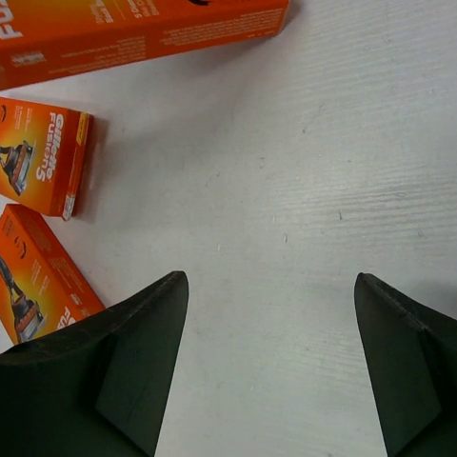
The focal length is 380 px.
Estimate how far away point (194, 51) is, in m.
0.28
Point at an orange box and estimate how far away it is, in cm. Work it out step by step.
Pixel: (29, 156)
Opposite edges: (19, 202), (38, 104)
Size in the image = √((38 - 19)² + (202 - 104)²) = 100 px
Real size ≈ 9.7 cm
Distance = focal length × real size / size in the image = 380 × 9.7 / 100 = 36.9 cm
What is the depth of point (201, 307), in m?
0.27
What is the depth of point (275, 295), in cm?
24.1
